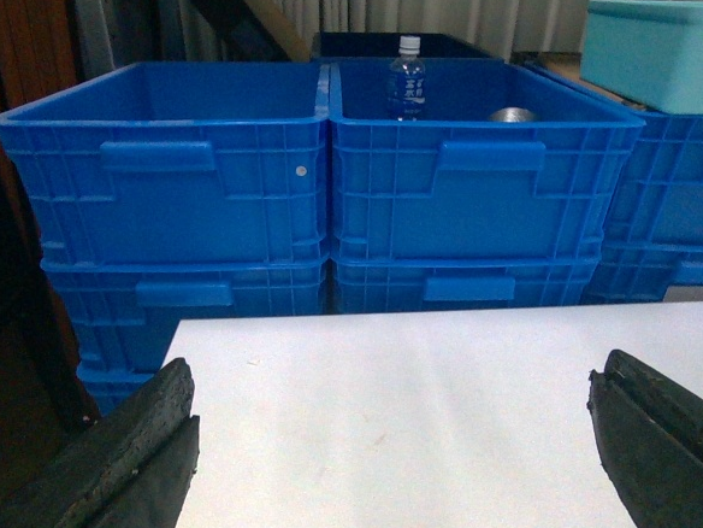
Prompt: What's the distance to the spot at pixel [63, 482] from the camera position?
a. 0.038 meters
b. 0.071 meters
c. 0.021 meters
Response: b

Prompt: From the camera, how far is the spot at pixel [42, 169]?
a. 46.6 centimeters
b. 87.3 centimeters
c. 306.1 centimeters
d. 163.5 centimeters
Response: a

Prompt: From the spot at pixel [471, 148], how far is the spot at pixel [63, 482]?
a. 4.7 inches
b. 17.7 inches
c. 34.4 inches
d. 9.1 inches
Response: b

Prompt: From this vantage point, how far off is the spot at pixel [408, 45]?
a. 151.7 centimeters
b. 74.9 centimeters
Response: b

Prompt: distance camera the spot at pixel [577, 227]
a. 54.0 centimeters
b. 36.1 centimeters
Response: a

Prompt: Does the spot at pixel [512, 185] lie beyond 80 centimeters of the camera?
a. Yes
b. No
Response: b

